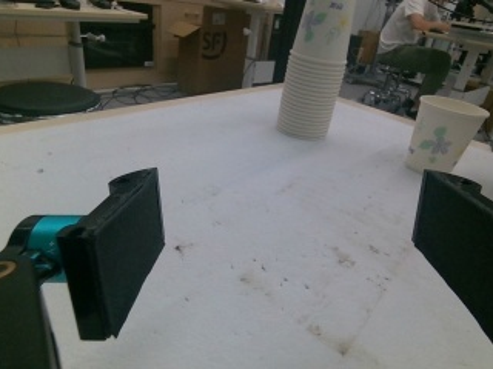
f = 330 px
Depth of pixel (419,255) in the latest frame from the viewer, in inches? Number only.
9.8
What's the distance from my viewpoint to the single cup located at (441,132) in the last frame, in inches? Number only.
13.9
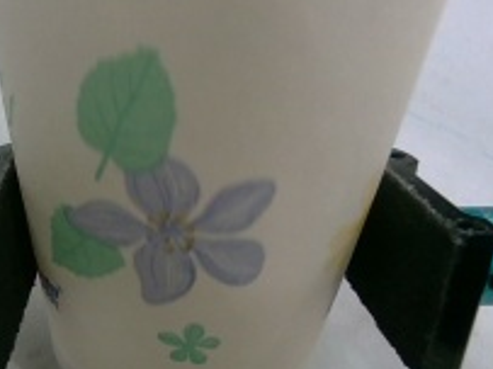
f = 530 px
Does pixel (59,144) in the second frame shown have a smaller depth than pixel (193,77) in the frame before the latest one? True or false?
true
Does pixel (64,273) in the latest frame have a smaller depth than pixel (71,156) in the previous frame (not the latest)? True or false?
true
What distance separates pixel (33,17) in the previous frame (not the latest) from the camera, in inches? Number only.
45.6
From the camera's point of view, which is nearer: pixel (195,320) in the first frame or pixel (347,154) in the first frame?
pixel (195,320) in the first frame
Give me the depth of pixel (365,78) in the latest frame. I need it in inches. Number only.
2.6
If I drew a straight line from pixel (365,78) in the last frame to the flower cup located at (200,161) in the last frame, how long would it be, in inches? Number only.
0.8
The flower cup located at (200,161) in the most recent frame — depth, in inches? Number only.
2.5
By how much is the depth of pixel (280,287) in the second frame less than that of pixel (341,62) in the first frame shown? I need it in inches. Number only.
12.5
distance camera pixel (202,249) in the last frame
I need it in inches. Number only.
2.8
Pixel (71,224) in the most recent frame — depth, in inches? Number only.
2.8
